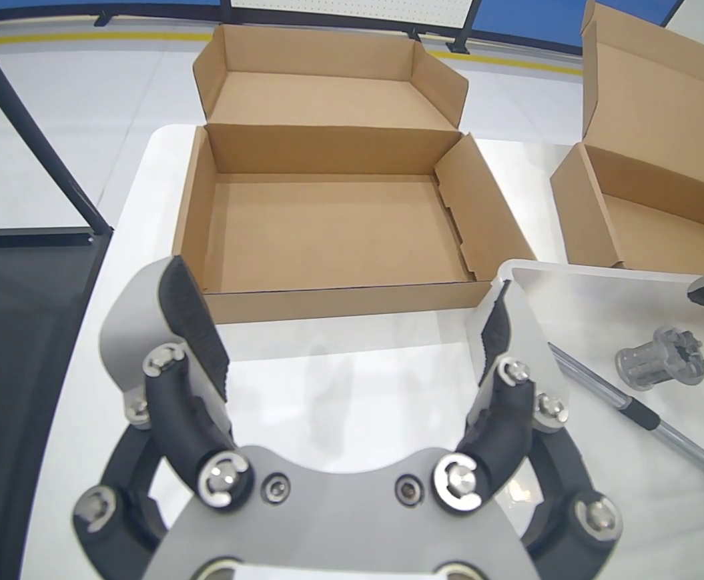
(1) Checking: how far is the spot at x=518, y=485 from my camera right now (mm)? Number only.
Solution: 282
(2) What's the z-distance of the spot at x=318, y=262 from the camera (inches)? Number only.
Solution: 13.7
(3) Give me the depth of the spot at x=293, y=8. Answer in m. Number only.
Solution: 1.572
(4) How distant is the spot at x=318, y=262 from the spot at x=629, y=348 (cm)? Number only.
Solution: 34.5
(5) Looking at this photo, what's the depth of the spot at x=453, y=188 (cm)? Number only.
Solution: 40.3
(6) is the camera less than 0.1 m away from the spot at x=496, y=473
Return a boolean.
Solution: true
